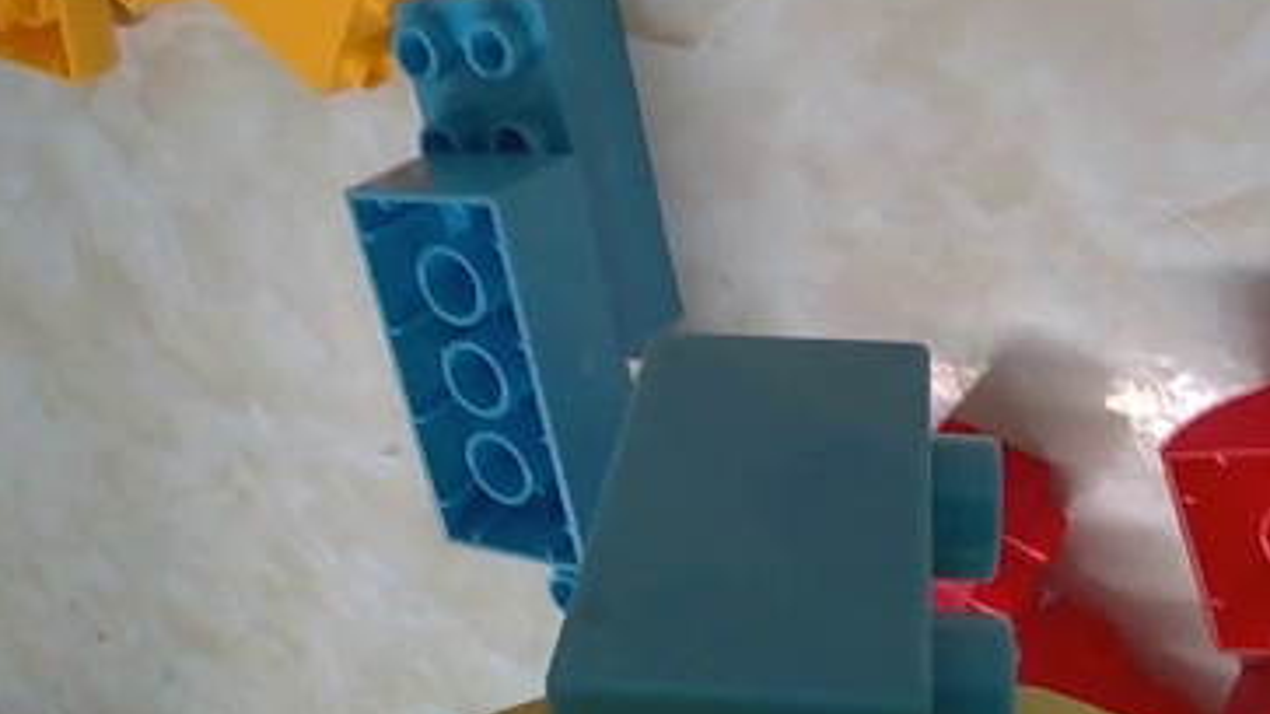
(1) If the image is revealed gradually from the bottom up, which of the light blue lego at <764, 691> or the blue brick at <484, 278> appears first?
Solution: the light blue lego
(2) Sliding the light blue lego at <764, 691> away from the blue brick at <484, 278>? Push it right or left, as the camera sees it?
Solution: right
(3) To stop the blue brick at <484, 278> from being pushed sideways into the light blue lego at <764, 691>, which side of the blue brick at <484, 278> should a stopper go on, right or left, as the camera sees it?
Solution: right
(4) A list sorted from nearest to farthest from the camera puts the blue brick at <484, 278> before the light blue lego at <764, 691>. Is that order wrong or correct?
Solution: wrong
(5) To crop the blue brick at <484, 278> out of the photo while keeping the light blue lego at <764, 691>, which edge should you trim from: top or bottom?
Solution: top
